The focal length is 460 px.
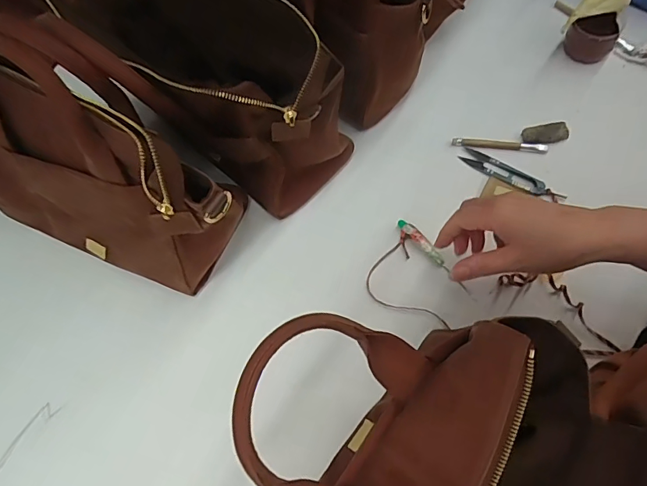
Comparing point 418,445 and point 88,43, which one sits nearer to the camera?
point 418,445

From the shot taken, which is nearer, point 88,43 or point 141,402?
point 88,43

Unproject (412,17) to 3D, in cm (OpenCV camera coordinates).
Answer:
(8.3, -21.0, 42.2)

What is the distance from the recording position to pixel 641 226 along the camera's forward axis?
323 mm

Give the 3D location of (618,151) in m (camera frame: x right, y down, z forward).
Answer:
(0.356, -0.110, 0.526)

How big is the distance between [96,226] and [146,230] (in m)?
0.091

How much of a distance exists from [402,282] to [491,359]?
0.690ft

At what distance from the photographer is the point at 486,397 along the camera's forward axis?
10.79 inches

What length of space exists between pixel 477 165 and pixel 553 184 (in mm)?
87

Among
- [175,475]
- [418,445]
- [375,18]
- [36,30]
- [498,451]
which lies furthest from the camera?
[175,475]

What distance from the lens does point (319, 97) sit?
1.305ft

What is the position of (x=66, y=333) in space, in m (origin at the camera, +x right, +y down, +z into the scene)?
(-0.289, 0.102, 0.550)

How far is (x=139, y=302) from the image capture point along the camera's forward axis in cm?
53.6

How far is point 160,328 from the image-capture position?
0.527 m

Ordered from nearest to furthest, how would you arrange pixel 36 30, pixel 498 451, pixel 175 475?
pixel 498 451 → pixel 36 30 → pixel 175 475

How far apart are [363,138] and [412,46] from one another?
133mm

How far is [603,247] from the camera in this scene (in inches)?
12.98

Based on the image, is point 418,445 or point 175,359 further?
point 175,359

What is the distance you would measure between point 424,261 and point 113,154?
30.4 cm

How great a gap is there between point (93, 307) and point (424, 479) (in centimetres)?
42.4

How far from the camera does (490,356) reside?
275 mm

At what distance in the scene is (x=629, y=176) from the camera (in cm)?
53.0

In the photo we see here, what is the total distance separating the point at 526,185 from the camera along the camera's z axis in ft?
1.657
